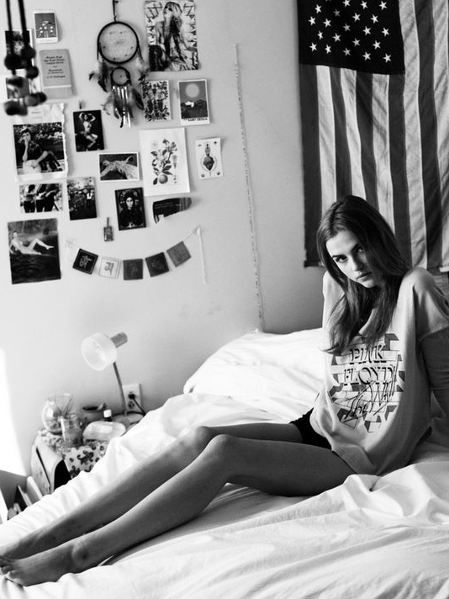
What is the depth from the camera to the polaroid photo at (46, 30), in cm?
295.1
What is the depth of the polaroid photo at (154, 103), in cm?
308.8
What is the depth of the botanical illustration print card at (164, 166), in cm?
309.4
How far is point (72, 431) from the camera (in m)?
2.807
